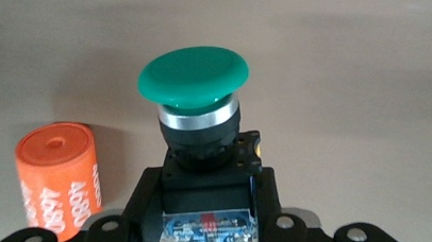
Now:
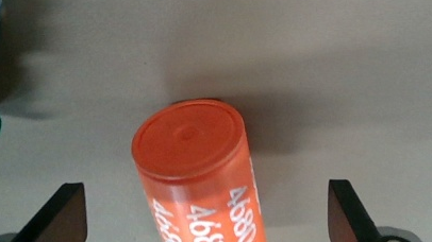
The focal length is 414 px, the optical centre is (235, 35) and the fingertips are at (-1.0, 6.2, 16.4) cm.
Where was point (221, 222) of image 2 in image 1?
[62, 203]
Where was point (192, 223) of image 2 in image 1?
[43, 201]
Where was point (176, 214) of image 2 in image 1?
[35, 194]
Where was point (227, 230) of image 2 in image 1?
[66, 209]
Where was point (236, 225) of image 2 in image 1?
[74, 208]
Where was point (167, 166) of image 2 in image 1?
[35, 162]
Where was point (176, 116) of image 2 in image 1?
[51, 131]
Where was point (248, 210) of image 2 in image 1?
[85, 200]
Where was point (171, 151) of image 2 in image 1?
[41, 153]
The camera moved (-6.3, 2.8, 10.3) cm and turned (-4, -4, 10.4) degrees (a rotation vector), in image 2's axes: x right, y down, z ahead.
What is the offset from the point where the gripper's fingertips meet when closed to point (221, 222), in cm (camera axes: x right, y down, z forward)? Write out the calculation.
Match in image 1: (62, 203)
Lens distortion: small
Corrected for the turn = (62, 203) rotated by (4, 4, -10.4) degrees = (128, 191)
Disparity in x = 128 - 221 = -93 px
Pixels from centre = 128 - 235 = -107 px
Depth = (focal length * move right - pixels from centre * move ahead) / disparity = (414 * (-6.3) - (-107) * 10.3) / (-93) = (-2608.2 - (-1102.1)) / (-93) = -1506.1 / (-93) = 16.2 cm
Right of the camera = (x - centre x) * depth / focal length = (221 - 235) * 16.2 / 414 = -0.5 cm
Down from the camera = (y - centre y) * depth / focal length = (222 - 35) * 16.2 / 414 = 7.3 cm
Offset = (right, down, depth) - fingertips = (-0.5, 7.3, 16.2) - (-1.0, 6.2, 16.4) = (0.5, 1.1, -0.2) cm
Between the fingers? maybe
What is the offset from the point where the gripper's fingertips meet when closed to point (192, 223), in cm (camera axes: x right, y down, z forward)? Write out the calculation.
Match in image 1: (43, 201)
Lens distortion: small
Corrected for the turn = (43, 201) rotated by (4, 4, -10.4) degrees = (110, 192)
Disparity in x = 110 - 192 = -82 px
Pixels from centre = 110 - 235 = -125 px
Depth = (focal length * move right - pixels from centre * move ahead) / disparity = (414 * (-6.3) - (-125) * 10.3) / (-82) = (-2608.2 - (-1287.5)) / (-82) = -1320.7 / (-82) = 16.1 cm
Right of the camera = (x - centre x) * depth / focal length = (192 - 235) * 16.1 / 414 = -1.7 cm
Down from the camera = (y - centre y) * depth / focal length = (223 - 35) * 16.1 / 414 = 7.3 cm
Offset = (right, down, depth) - fingertips = (-1.7, 7.3, 16.1) - (-1.0, 6.2, 16.4) = (-0.7, 1.1, -0.3) cm
Between the fingers? maybe
